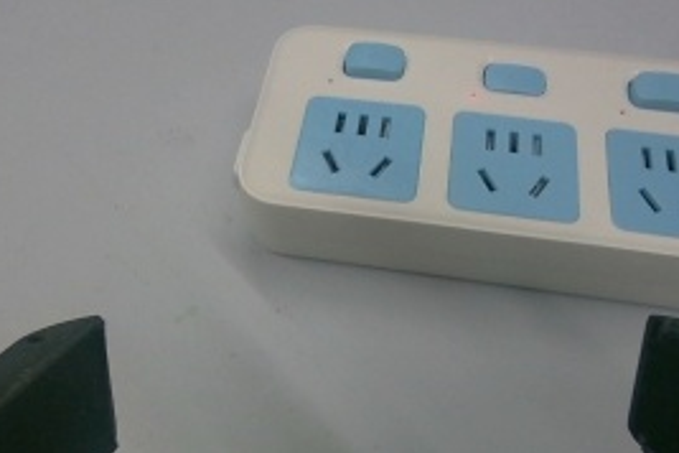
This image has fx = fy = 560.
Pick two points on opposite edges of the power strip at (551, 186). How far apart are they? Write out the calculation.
True size ≈ 7.3 cm
Edges: (542, 287), (565, 51)
Size in the image = √((565 - 542)² + (287 - 51)²) = 237 px
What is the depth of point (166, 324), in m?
0.162
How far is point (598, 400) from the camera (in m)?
0.150
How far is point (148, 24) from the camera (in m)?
0.219
